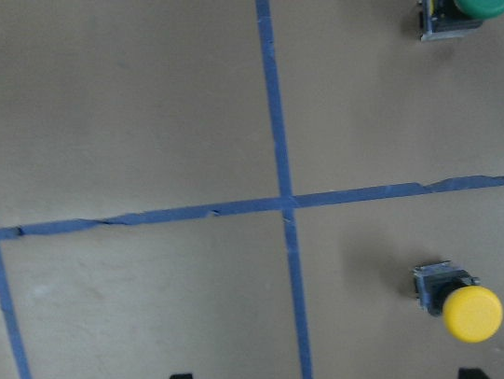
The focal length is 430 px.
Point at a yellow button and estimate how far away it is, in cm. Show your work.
Position in the image: (471, 312)
Opposite edges: (442, 314), (502, 314)
Apparent size = 502 − 442 = 60 px
True size ≈ 3.8 cm
Depth = focal length × true size / apparent size = 430 × 3.8 / 60 = 27.2 cm
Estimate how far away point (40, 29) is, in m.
0.314
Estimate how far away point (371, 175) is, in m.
0.338
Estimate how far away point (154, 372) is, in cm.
36.8
